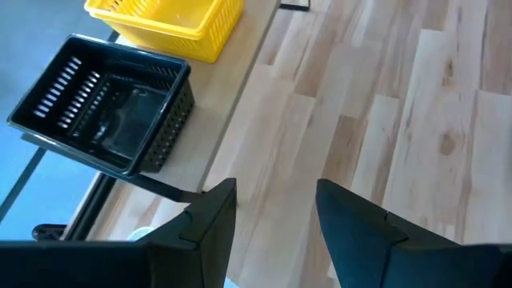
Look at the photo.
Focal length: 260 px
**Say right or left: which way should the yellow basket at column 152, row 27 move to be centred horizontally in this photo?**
Right

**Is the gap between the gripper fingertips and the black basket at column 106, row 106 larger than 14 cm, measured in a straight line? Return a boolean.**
True

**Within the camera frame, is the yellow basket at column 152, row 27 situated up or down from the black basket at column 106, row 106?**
Up

